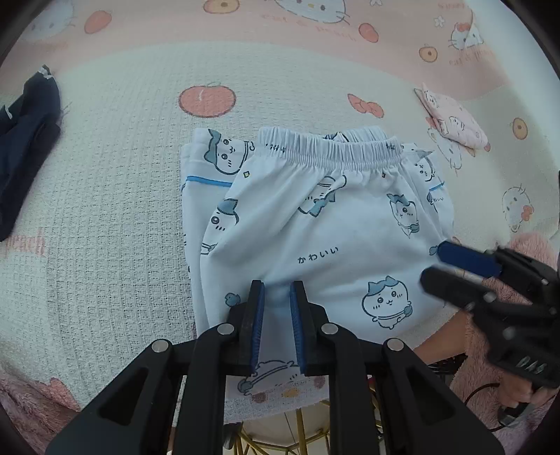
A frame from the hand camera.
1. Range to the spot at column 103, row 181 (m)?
Around 0.123 metres.
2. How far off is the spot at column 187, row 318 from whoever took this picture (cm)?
Around 11.6 centimetres.
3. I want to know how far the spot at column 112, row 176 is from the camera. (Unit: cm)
Around 12.6 centimetres.
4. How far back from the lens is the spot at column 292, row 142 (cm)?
Around 14.0 centimetres.
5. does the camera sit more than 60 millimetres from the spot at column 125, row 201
Yes.
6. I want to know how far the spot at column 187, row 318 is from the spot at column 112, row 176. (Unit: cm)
Around 11.8 centimetres.
